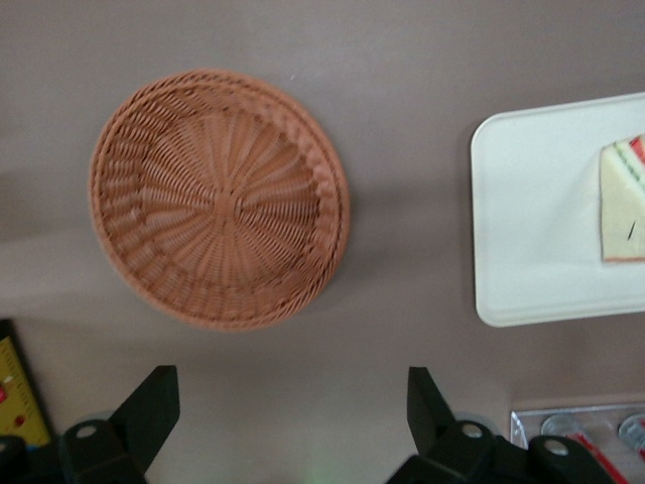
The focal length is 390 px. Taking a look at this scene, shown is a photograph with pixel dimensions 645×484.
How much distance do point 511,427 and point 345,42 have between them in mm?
568

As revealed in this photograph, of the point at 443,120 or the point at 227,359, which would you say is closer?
the point at 443,120

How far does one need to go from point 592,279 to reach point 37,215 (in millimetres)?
718

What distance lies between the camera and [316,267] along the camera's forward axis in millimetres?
460

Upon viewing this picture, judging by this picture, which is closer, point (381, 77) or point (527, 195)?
point (381, 77)

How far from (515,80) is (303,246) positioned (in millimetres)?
304

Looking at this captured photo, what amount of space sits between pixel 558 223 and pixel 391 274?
212 mm

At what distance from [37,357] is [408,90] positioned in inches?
24.87

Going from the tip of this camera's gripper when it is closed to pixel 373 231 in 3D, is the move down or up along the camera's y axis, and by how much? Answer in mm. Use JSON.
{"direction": "up", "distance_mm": 72}

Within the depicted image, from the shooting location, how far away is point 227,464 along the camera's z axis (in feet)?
2.031

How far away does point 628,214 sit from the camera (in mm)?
444

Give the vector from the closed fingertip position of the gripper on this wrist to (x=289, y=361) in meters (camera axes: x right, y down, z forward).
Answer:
(-0.038, 0.109, 0.390)

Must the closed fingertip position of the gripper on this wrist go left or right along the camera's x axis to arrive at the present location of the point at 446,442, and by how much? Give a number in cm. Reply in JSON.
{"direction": "right", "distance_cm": 4.4}

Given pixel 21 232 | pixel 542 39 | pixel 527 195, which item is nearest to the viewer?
pixel 542 39

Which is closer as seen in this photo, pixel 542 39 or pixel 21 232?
pixel 542 39

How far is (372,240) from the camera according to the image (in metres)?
0.493

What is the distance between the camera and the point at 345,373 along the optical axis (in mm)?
556

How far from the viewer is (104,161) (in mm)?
425

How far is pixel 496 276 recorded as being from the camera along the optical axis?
49.9 centimetres

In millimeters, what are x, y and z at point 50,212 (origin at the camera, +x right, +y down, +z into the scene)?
(-354, -45, 501)

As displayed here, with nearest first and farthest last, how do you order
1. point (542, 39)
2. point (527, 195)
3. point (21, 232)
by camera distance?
point (542, 39)
point (527, 195)
point (21, 232)

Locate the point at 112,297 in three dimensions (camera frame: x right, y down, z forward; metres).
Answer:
(-0.293, 0.070, 0.536)

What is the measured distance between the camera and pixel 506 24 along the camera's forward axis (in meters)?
0.412

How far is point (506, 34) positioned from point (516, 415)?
19.66 inches

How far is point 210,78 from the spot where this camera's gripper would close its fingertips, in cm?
33.3

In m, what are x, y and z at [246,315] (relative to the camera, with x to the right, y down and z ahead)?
(-0.097, 0.083, 0.481)

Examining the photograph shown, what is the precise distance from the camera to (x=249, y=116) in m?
0.440
